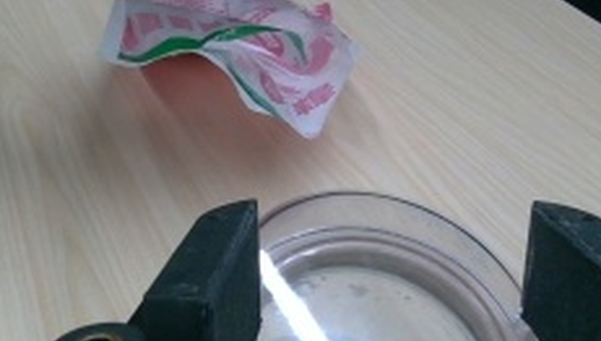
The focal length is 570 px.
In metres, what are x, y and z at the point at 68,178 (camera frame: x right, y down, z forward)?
(-0.115, 0.004, 0.292)

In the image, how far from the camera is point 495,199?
1.066 feet

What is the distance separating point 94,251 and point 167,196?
4.7 centimetres

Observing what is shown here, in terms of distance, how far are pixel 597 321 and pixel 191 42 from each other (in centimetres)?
24.1

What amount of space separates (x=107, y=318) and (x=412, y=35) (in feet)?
1.119

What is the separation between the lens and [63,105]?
1.105 feet

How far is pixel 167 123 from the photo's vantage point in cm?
33.8

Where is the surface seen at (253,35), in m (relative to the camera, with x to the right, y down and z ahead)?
(-0.022, -0.065, 0.283)

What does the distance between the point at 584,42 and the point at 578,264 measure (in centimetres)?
51.3

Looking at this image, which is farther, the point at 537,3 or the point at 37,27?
the point at 537,3

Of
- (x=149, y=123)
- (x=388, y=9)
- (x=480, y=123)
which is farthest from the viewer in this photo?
(x=388, y=9)

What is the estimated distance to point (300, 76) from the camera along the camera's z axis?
291mm

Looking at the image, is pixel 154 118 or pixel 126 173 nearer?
pixel 126 173

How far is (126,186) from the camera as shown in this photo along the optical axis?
0.294m

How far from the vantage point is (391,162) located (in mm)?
337

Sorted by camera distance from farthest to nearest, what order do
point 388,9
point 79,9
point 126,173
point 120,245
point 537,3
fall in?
1. point 537,3
2. point 388,9
3. point 79,9
4. point 126,173
5. point 120,245

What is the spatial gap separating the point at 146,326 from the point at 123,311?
179mm

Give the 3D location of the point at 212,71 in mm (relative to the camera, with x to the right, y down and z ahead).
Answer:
(-58, -65, 386)

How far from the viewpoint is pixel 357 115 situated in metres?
0.371

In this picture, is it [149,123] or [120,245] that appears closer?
[120,245]

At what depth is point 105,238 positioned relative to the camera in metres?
0.266

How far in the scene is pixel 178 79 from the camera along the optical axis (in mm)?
373
